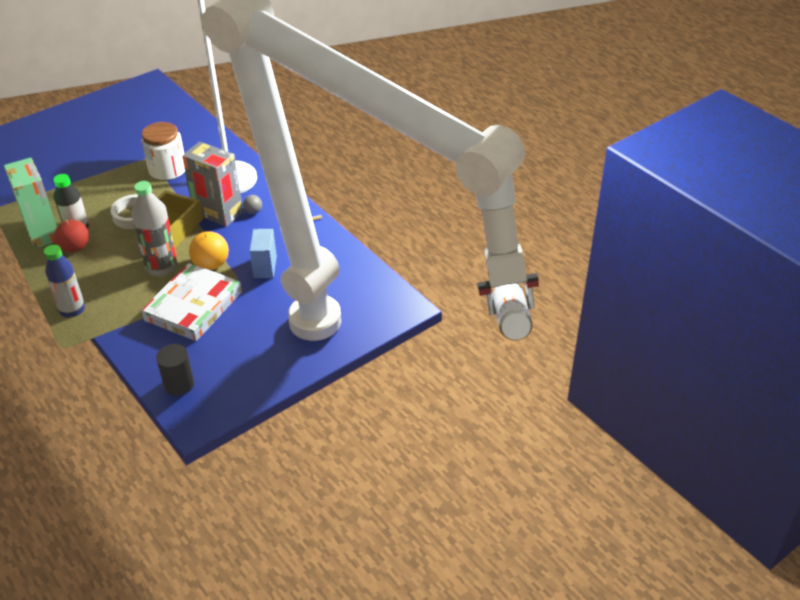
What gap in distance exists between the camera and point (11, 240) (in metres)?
2.141

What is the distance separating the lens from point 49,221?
2.095m

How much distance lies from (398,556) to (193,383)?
0.949 metres

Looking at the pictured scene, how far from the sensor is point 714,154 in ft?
7.398

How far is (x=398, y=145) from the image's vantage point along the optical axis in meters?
3.870

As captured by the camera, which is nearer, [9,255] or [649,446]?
[649,446]

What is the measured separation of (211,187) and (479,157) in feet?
2.709

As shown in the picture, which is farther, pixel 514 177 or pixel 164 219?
pixel 514 177

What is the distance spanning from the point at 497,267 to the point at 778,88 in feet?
10.095

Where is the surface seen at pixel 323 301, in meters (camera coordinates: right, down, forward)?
(-0.146, 0.003, 1.875)

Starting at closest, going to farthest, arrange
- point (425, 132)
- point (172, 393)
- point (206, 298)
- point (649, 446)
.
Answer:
point (425, 132) < point (172, 393) < point (206, 298) < point (649, 446)

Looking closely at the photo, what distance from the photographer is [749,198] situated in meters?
2.135

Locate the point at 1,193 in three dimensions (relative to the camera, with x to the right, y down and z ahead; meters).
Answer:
(-0.919, -0.246, 2.265)

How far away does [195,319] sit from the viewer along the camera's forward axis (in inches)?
75.26

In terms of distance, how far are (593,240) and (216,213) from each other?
0.947 metres

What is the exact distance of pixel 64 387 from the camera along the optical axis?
2.970 m

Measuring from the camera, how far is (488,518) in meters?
2.611

